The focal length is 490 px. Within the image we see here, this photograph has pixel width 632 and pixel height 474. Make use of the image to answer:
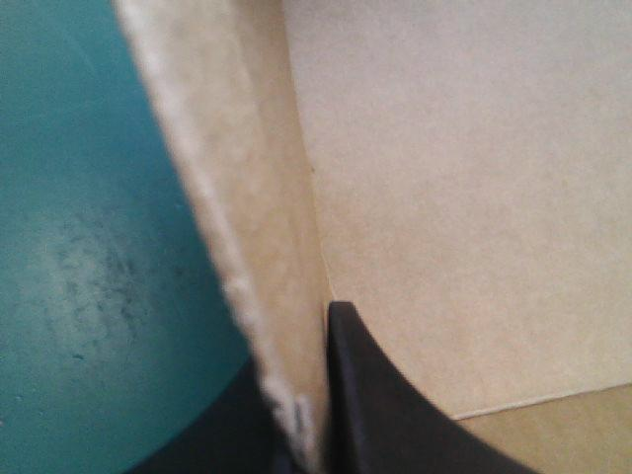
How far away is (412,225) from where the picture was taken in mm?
209

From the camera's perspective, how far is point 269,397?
77mm

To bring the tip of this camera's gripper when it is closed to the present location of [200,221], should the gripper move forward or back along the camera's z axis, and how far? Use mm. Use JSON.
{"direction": "forward", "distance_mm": 70}

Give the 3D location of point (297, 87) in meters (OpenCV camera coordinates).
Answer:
(-0.006, -0.051, 0.198)

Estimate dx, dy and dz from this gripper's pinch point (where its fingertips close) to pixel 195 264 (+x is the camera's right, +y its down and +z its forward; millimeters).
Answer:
(-49, -11, 79)

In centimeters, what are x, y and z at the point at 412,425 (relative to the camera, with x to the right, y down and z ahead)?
(1.4, 3.0, 6.9)

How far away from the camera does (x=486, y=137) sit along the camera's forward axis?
20.5cm

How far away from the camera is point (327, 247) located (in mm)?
207

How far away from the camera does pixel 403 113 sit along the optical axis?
201mm

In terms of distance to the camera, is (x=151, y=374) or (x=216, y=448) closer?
(x=216, y=448)

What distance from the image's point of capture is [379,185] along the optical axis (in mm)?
206

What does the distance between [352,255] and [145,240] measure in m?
0.09

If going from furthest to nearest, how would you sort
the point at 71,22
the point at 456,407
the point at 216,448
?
1. the point at 456,407
2. the point at 71,22
3. the point at 216,448

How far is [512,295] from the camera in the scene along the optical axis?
0.22 m

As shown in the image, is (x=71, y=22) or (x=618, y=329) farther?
(x=618, y=329)

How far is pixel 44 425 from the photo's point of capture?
20.5 centimetres

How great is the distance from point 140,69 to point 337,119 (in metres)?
0.08

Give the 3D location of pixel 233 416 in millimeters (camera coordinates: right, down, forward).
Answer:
(-11, 30, 72)

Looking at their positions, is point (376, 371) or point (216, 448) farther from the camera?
point (376, 371)

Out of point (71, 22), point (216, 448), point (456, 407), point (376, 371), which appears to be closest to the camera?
point (216, 448)

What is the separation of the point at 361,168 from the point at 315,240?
36 millimetres

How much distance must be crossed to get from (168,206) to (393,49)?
0.11 m

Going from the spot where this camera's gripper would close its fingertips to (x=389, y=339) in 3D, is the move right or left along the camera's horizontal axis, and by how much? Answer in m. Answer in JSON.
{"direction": "right", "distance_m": 0.032}

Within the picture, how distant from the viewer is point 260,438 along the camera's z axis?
0.215 feet

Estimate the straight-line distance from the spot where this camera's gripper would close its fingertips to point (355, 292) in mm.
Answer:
91

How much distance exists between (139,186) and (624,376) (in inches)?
9.01

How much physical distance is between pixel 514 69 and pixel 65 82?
175 mm
